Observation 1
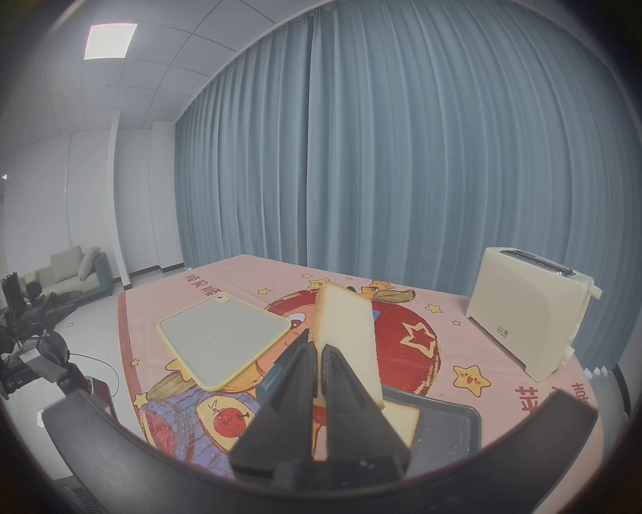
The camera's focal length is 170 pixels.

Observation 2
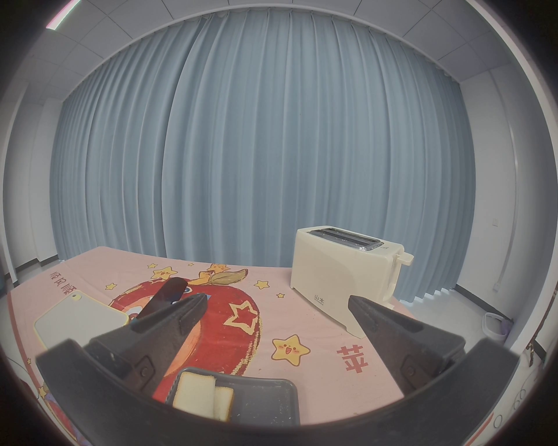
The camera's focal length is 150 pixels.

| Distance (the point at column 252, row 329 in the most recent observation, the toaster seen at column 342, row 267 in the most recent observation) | 20.0 centimeters |
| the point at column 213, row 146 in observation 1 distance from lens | 161.1 centimeters |
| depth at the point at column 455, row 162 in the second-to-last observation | 65.3 centimeters |
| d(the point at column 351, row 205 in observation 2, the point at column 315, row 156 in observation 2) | 40.8 centimeters |
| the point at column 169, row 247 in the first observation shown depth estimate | 271.2 centimeters |
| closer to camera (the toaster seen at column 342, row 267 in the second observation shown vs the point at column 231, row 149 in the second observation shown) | the toaster seen at column 342, row 267 in the second observation shown |
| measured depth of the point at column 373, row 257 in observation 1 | 100.5 centimeters |
